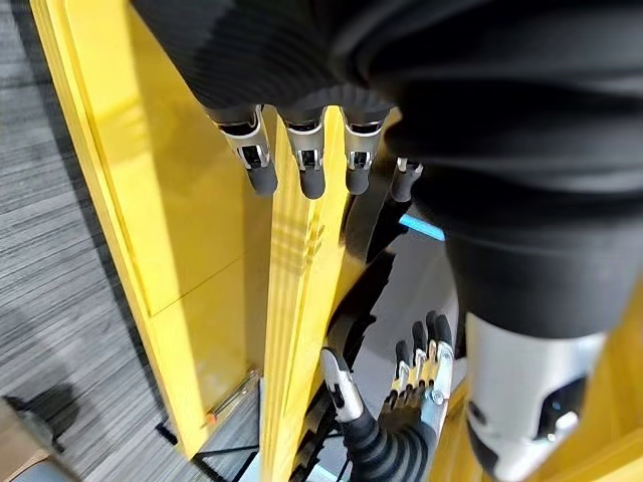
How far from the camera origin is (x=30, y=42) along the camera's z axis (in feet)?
1.48

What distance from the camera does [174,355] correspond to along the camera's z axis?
0.78 metres

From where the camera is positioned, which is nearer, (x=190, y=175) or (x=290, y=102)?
(x=290, y=102)

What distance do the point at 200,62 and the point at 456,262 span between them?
0.08 m

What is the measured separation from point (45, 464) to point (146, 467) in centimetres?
76.1

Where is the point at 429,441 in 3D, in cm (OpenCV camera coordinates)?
(6.5, 11.9, 21.1)

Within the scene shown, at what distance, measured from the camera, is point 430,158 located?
6.1cm

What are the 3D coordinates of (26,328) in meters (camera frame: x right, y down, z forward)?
(-0.599, 0.136, 0.628)

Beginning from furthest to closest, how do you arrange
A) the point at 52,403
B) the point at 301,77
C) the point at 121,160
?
the point at 52,403 > the point at 121,160 > the point at 301,77

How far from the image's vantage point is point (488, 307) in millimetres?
66

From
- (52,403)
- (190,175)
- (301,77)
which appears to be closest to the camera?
(301,77)

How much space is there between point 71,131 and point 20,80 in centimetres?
14.7

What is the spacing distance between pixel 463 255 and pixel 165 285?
69.3 cm

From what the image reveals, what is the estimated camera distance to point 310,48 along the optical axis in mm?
68

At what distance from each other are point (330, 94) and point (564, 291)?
7.0 centimetres

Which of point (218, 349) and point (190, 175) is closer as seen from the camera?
point (190, 175)

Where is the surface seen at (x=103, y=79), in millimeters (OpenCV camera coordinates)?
(-287, -229, 404)

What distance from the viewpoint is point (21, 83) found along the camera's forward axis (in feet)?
1.52

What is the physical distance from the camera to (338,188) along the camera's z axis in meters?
0.31

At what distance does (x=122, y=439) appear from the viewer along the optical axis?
3.353 ft

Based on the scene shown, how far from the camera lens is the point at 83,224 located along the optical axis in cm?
63.8

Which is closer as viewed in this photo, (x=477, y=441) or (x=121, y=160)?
(x=477, y=441)

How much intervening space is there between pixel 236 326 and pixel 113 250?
1.648 ft
